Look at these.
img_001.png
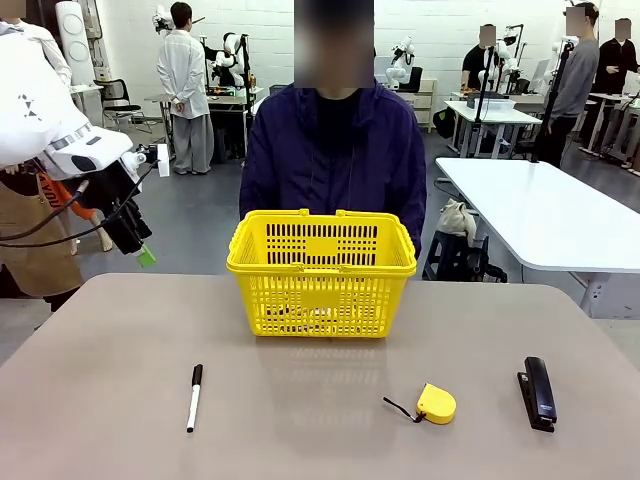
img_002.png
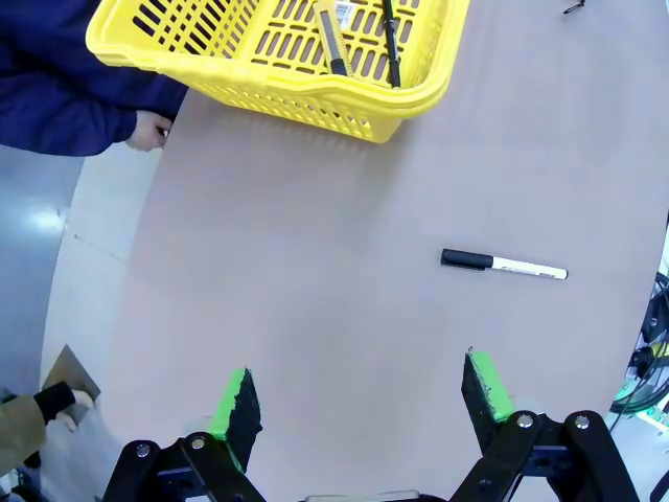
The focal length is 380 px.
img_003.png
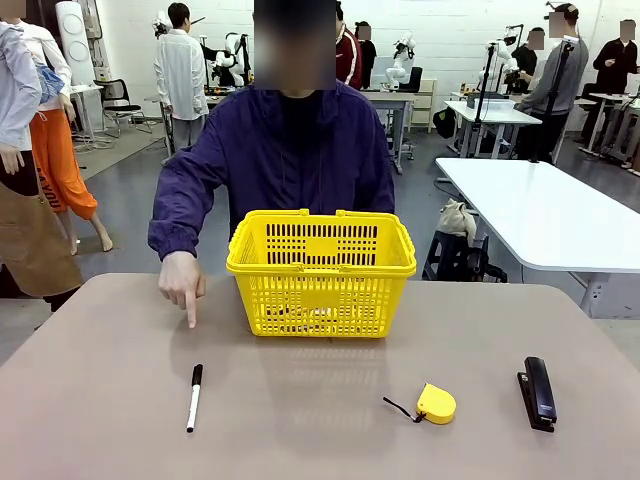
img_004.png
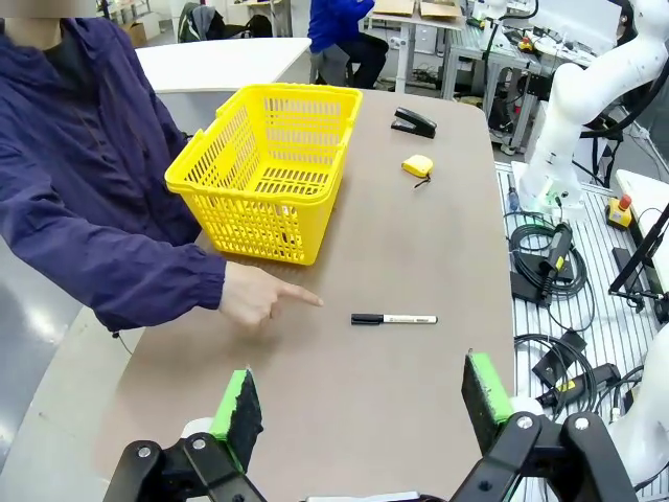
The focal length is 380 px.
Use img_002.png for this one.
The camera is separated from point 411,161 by 36 cm.
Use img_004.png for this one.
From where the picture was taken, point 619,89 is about 62 cm away.
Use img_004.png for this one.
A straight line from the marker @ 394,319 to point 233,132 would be 47 cm long.
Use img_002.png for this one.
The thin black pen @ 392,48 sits 35 cm from the camera.
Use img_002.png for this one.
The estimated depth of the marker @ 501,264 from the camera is 35 cm.
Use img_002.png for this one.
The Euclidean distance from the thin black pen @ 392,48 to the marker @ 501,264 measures 25 cm.
